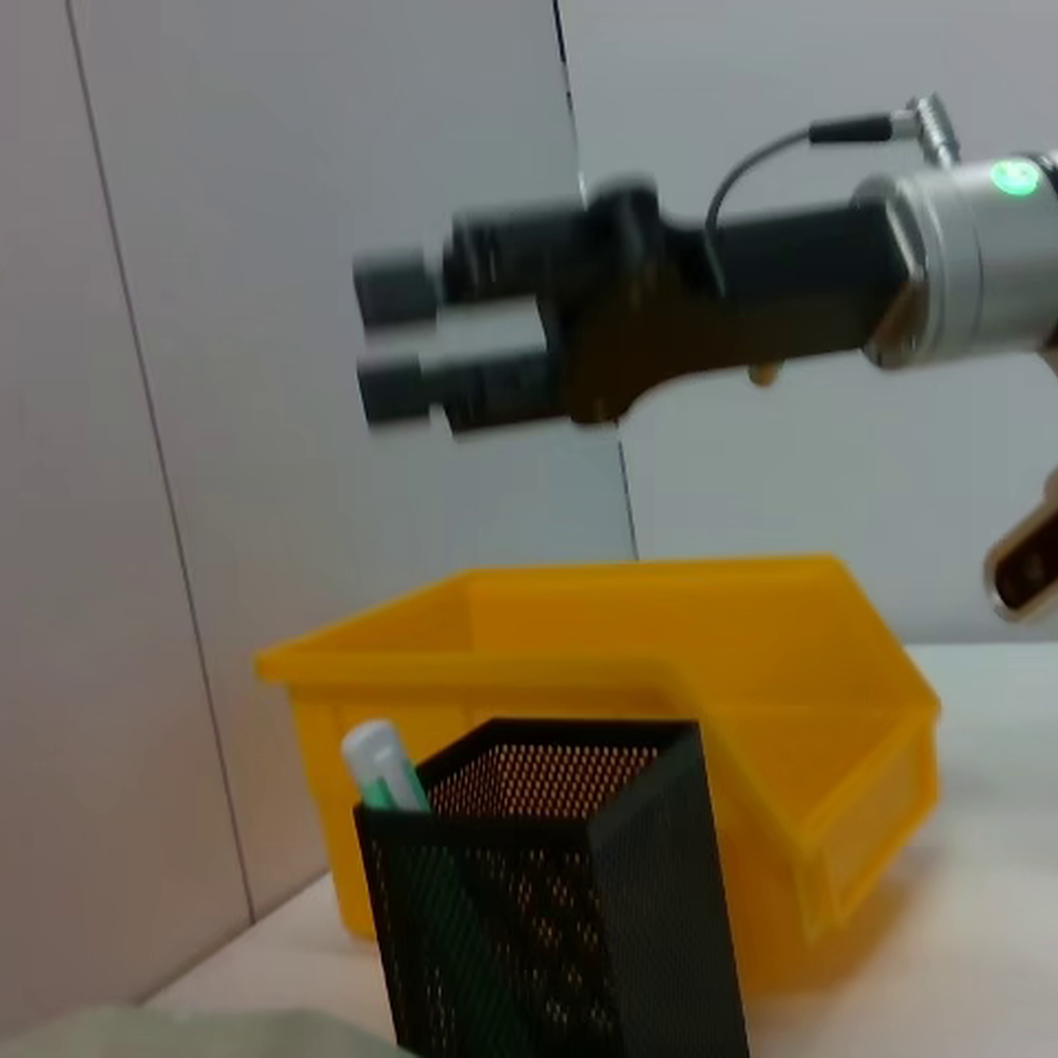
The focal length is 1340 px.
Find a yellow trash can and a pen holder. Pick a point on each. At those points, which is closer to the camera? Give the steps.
Yellow trash can: pixel (772, 651), depth ≈ 54.0 cm
Pen holder: pixel (552, 909), depth ≈ 33.3 cm
Depths: 33.3 < 54.0
Closer to the camera: pen holder
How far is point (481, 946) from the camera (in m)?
0.34
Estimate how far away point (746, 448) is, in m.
0.87
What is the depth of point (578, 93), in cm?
86.8
